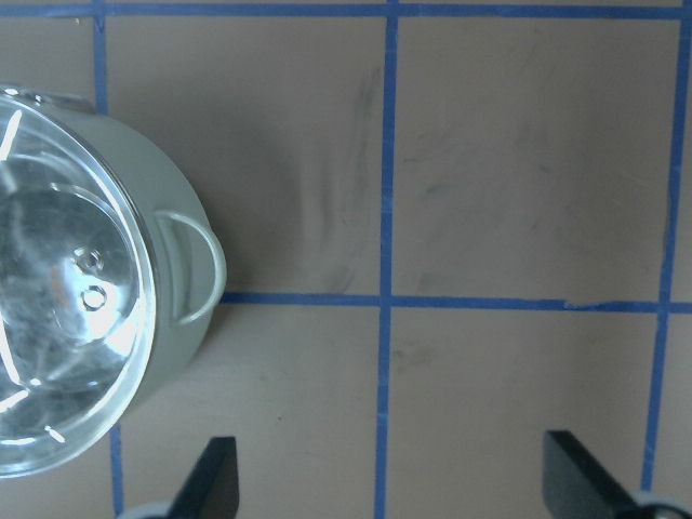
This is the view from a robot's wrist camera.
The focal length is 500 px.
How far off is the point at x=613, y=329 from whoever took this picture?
0.427 m.
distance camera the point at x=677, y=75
0.399 m.
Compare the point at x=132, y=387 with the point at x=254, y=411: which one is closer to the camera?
The point at x=132, y=387.
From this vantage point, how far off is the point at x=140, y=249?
0.299 m.
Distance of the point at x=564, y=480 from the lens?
0.130 m.
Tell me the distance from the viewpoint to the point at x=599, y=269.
0.421 m.
